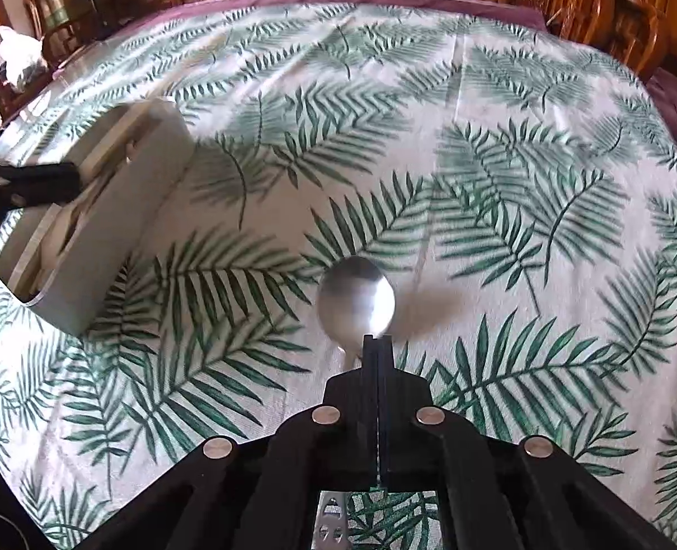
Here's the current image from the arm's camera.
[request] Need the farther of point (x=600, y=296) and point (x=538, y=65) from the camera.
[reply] Point (x=538, y=65) is more distant.
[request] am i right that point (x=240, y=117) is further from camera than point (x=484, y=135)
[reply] Yes
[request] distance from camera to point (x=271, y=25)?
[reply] It's about 45.2 cm away.
